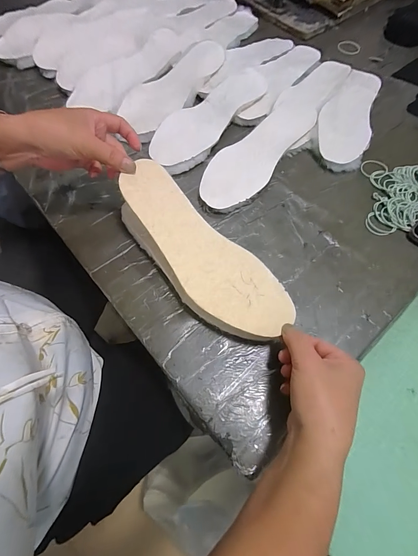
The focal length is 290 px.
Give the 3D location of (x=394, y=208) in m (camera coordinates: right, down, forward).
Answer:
(0.276, -0.104, 0.424)

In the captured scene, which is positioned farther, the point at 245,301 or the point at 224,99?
the point at 224,99

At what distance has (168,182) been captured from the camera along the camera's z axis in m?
0.359

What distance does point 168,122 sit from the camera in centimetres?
47.2

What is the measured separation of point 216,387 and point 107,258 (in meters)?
0.216

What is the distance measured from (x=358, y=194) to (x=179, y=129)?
302 mm

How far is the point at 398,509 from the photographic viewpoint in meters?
0.320

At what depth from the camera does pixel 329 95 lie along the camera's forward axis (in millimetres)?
514

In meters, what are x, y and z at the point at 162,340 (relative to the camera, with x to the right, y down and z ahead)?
(-0.054, 0.073, 0.336)

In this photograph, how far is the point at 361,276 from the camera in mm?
379

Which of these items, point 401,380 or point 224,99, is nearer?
point 401,380

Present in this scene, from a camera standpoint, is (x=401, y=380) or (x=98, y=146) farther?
(x=401, y=380)

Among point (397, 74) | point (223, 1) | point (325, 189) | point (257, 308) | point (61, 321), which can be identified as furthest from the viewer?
point (223, 1)

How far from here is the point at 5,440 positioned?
0.587ft

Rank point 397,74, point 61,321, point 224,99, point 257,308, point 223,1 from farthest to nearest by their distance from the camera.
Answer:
point 223,1 > point 397,74 > point 224,99 > point 61,321 > point 257,308

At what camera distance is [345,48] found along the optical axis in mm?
625

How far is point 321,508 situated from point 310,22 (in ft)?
2.884

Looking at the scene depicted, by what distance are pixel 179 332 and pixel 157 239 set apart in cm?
11.4

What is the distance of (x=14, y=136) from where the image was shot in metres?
0.295

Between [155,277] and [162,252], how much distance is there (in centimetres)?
4.7

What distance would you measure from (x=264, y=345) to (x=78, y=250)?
0.274 m

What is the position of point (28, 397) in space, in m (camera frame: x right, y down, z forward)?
(-0.135, 0.090, 0.214)

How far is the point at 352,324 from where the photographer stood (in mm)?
350
